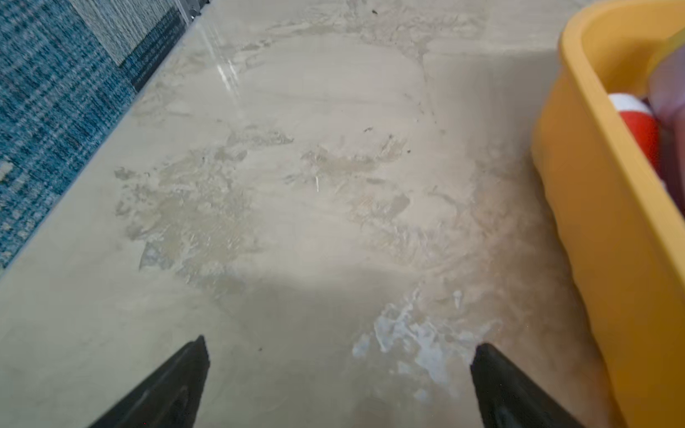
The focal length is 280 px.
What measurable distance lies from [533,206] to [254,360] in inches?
6.87

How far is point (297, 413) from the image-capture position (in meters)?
0.128

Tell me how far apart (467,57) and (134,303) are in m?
0.298

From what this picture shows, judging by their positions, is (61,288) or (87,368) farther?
(61,288)

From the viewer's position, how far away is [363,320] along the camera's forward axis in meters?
0.144

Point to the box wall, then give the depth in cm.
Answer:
[603,218], 10.3 cm

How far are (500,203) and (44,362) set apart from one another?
26.3cm

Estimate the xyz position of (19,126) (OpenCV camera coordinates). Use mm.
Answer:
(-264, -67, 226)

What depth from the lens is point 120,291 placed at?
16.3 centimetres

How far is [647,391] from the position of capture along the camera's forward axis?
3.69 inches

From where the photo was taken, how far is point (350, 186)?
18.5 centimetres

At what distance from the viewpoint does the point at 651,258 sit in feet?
0.275

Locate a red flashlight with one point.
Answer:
(633,127)

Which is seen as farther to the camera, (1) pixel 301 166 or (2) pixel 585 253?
(1) pixel 301 166

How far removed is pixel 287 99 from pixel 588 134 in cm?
20.0

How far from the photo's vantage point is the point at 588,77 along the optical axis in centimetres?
11.0

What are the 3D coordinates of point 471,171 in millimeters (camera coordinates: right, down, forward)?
(84, -26, 182)

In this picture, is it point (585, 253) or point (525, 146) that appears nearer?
point (585, 253)

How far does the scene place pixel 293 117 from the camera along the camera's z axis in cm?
22.2
